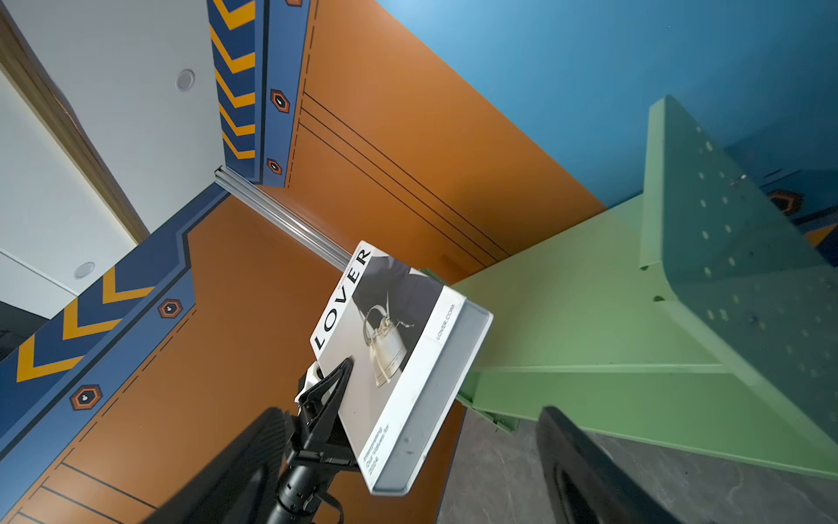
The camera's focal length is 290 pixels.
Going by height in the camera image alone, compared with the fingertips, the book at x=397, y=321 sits higher.
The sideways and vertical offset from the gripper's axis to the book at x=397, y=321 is 0.4 in to the left and 4.4 in down.
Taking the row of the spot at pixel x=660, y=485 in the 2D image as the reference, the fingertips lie above it.
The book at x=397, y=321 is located 8.5 in from the end effector's fingertips.
